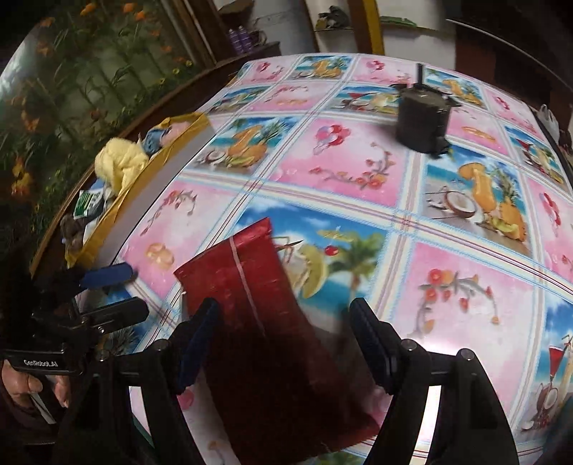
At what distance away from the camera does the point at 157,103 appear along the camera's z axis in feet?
2.79

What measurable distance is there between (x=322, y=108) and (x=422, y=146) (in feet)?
0.52

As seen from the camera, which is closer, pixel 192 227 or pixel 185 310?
pixel 185 310

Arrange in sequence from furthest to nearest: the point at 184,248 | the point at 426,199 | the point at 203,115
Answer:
the point at 203,115 > the point at 184,248 > the point at 426,199

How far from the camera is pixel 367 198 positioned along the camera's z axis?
0.17 metres

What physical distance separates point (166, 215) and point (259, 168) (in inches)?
4.79

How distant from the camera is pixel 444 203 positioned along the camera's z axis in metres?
0.15

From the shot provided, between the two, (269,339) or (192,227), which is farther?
(192,227)

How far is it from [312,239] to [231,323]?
0.08 m

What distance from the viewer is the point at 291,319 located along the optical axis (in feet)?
0.44

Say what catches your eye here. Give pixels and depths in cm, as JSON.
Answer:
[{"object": "dark red foil packet", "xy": [251, 286], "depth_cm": 15.1}]

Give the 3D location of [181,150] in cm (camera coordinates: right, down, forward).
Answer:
(-14.3, -12.8, 26.4)

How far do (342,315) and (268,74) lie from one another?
1.767 ft

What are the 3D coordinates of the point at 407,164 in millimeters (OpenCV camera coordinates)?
(118, -74, 178)

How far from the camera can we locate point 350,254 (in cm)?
14.9

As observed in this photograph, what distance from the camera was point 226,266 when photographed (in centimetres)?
16.4

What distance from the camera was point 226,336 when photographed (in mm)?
136

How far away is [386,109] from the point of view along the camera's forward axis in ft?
0.78
